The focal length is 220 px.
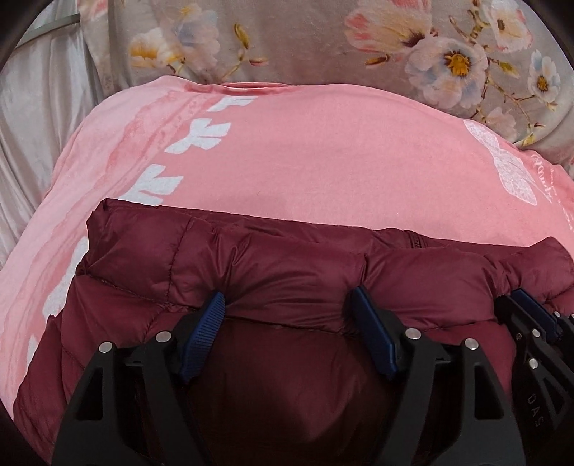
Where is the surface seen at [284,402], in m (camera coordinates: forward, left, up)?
(0.073, 0.001, -0.071)

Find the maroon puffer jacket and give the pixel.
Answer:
(287, 265)

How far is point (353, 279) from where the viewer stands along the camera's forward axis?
0.10 m

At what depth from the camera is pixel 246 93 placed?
422mm

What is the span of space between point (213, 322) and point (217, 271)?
0.096 ft

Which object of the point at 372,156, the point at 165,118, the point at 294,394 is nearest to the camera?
the point at 294,394

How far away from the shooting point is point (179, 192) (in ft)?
0.76

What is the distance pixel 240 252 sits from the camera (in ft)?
0.39

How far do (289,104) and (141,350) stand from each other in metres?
0.41

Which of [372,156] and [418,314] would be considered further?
[372,156]

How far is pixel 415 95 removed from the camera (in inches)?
14.79

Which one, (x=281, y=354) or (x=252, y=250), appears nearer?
(x=281, y=354)

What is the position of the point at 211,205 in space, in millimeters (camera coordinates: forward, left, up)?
(216, 77, 28)

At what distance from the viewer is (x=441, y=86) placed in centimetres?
32.4

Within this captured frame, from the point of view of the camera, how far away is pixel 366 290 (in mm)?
96

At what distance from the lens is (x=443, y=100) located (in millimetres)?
352

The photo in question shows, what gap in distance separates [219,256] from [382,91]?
1.593 feet
